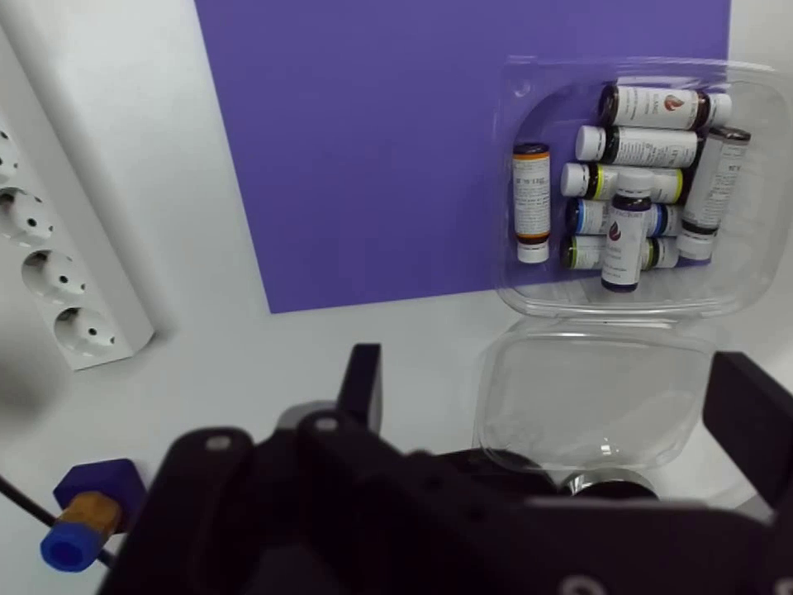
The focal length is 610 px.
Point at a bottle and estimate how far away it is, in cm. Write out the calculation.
Pixel: (634, 106)
Edge pixels: (599, 105), (731, 109)
Span in pixels = √((731 - 599)² + (109 - 105)²) = 132 px
Actual span ≈ 8.1 cm
Distance from the camera = focal length · actual span / span in pixels = 610 · 8.1 / 132 = 37.4 cm
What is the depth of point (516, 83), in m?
0.394
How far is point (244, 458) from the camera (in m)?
0.104
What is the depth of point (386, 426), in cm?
50.6
